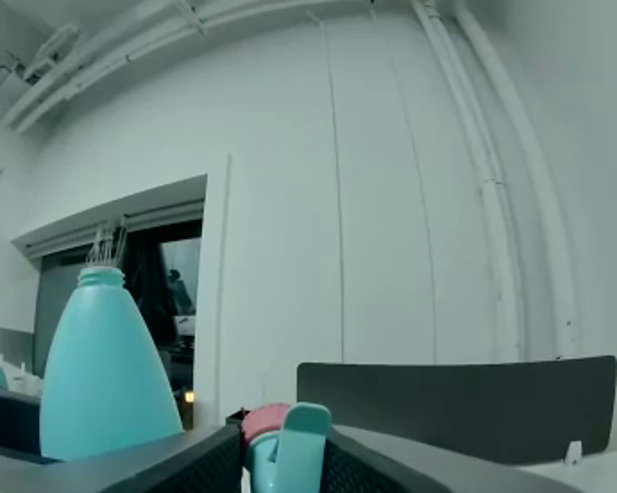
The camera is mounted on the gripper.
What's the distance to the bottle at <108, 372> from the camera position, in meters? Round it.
Depth: 0.10 meters.
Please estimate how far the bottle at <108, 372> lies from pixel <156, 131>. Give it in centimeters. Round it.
Around 159 centimeters, point to point.
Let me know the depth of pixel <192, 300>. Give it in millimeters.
1469 millimeters or so.
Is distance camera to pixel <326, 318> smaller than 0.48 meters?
Nope.
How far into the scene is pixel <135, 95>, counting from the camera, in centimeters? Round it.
150 centimeters from the camera.
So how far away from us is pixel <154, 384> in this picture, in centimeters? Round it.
Estimated at 11 centimeters.
